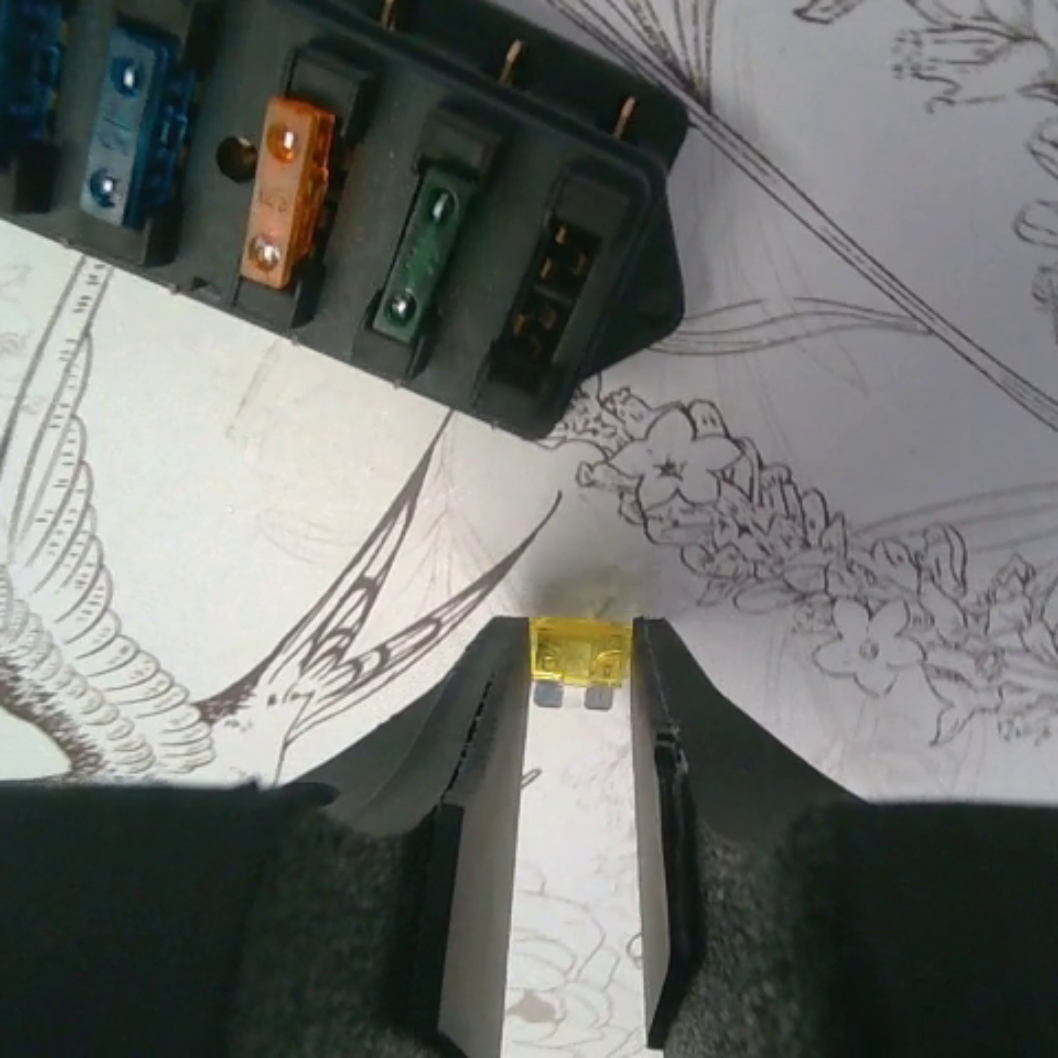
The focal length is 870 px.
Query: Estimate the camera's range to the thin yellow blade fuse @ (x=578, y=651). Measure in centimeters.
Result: about 14.6 cm
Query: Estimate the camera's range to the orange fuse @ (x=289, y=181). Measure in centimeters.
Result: about 9.0 cm
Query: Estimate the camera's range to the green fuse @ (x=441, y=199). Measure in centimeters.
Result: about 9.2 cm
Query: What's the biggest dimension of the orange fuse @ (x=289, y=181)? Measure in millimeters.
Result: about 19 mm
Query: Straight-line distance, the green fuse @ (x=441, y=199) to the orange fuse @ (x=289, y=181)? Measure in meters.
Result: about 0.016 m
